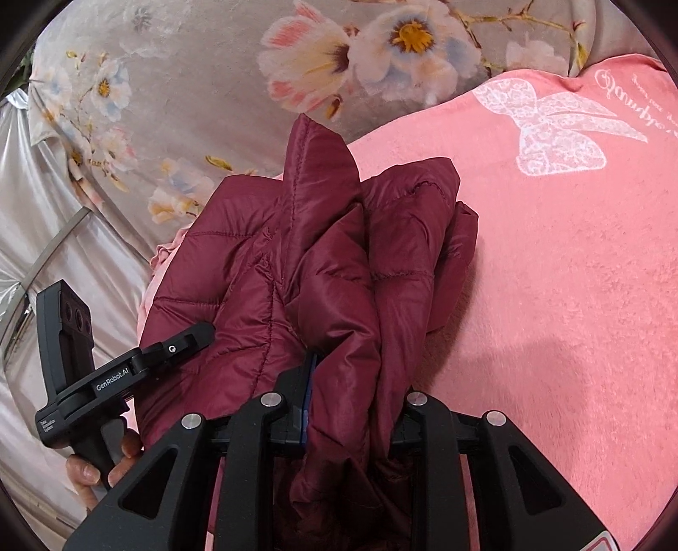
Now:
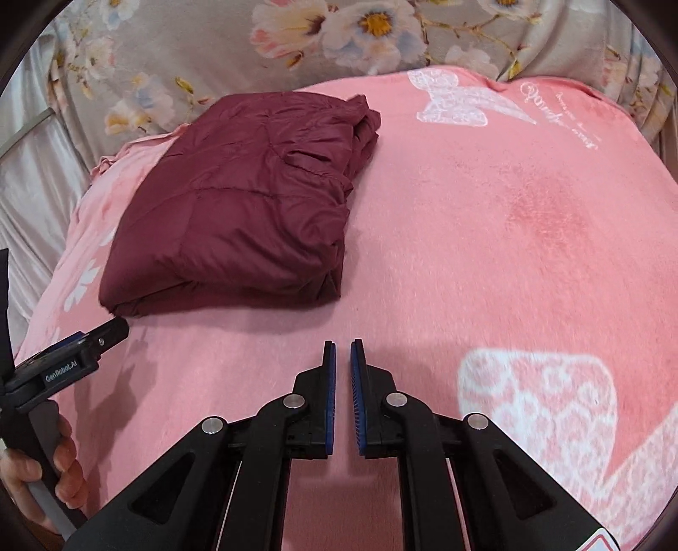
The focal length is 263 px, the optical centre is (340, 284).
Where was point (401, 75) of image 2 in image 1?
[466, 98]
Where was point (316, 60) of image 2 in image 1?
[360, 102]
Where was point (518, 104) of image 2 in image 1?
[606, 106]
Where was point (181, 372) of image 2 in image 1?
out of view
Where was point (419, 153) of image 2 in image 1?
[553, 260]
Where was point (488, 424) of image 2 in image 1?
on the gripper
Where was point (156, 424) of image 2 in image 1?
out of view
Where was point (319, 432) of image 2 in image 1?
on the gripper
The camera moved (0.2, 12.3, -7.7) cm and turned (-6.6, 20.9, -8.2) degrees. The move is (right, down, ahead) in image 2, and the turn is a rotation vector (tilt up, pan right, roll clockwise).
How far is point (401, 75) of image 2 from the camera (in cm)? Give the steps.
Match in image 1: (466, 98)
Lens distortion: too large to triangulate
Depth ≈ 40.9 cm
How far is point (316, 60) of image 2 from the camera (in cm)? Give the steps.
Match in image 1: (360, 102)
Lens distortion: too large to triangulate
Depth ≈ 41.2 cm
